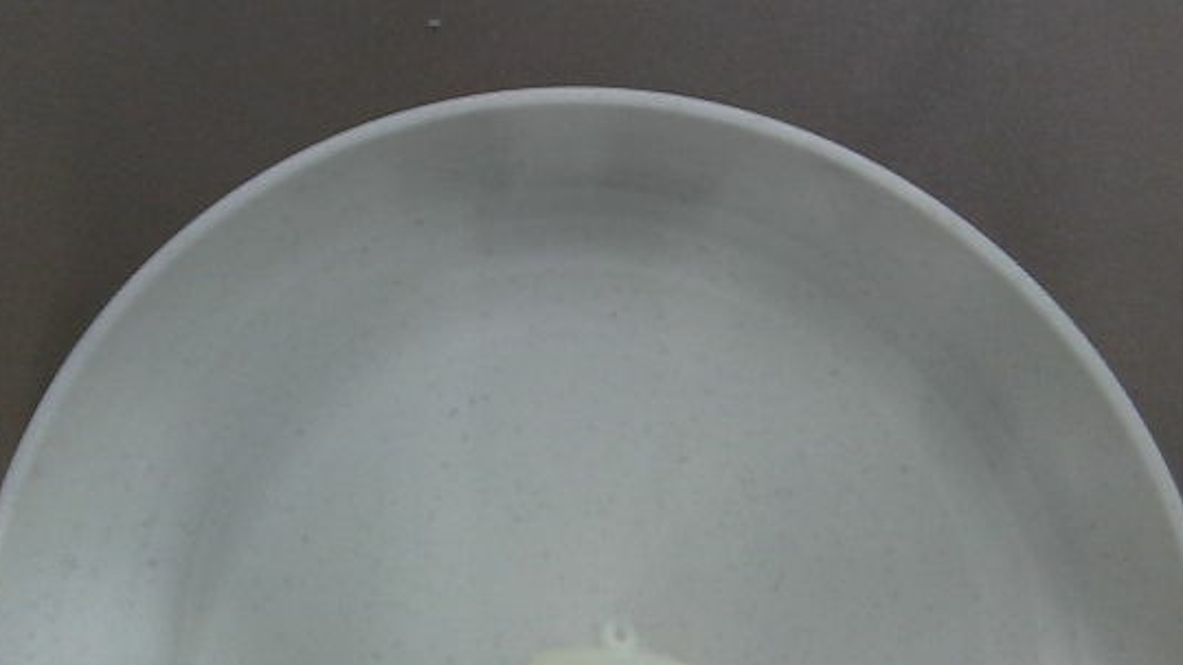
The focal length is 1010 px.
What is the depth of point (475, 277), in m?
0.187
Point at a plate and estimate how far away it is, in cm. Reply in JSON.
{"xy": [525, 367], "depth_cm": 18.6}
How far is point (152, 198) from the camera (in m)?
0.199
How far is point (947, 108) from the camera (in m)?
0.186
